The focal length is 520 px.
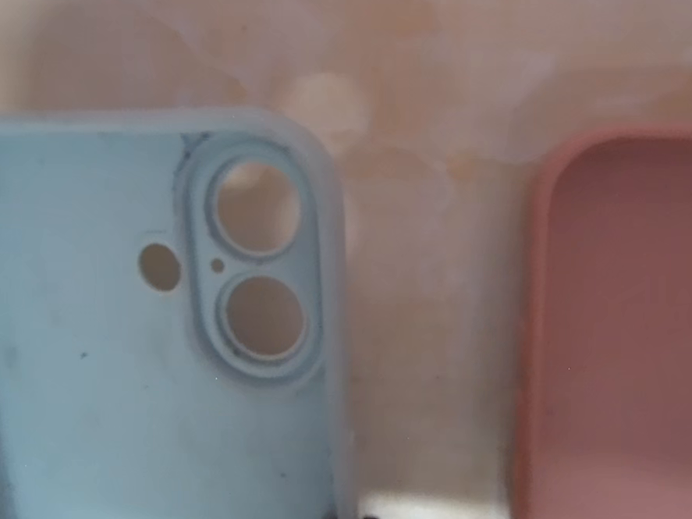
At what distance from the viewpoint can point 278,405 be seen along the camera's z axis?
91mm

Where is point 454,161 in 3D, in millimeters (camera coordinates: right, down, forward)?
(20, -17, 95)

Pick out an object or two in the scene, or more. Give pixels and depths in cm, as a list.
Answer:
- blue case (124, 453): 10.1 cm

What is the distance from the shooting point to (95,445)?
102mm

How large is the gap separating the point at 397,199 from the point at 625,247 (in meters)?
0.040

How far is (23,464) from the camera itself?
107mm

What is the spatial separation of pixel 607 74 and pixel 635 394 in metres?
0.053

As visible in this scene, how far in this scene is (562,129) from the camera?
0.092 m

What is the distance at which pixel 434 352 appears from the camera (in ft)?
0.331

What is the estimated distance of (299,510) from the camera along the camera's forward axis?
0.096 meters

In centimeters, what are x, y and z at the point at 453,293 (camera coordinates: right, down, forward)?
(2.0, 0.6, 9.9)

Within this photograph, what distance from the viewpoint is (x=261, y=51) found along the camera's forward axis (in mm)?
98

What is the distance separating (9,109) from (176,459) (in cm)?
7.3

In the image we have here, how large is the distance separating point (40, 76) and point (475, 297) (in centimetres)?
9.5

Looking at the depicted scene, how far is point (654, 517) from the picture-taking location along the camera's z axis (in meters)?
0.096
